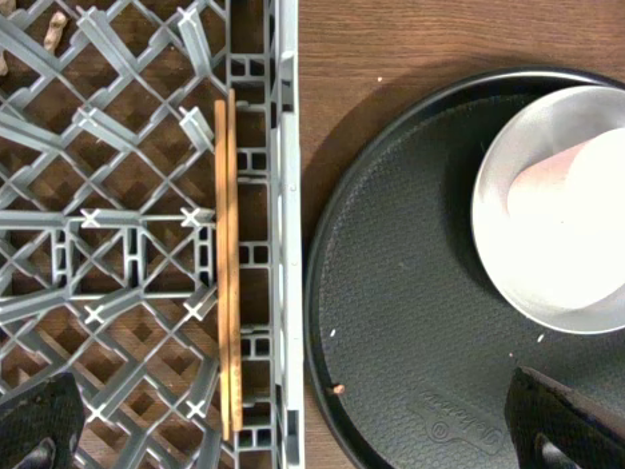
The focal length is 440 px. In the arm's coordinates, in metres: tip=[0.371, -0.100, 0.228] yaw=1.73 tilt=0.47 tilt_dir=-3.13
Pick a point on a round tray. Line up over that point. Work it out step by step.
Round tray: pixel (420, 338)
Going straight down, the gripper lands at: (274, 298)
Error right in the image ~ 0.115 m
Error up in the image ~ -0.041 m
Image right, in the arm's axes = (cos(yaw), sin(yaw)) = (cos(1.73), sin(1.73)) = (-0.159, 0.987)
Image up, in the arm's axes = (-sin(yaw), cos(yaw)) = (-0.987, -0.159)
Move = error right * image right + error up * image up = 0.115 * (-0.159, 0.987) + (-0.041) * (-0.987, -0.159) = (0.022, 0.120) m
Goal = tip + move = (0.371, -0.100) + (0.022, 0.120) = (0.393, 0.020) m
Length of the move = sqrt(0.022**2 + 0.120**2) = 0.122 m
Lined up to begin with (within 0.02 m)? 0.122 >= 0.02, so no
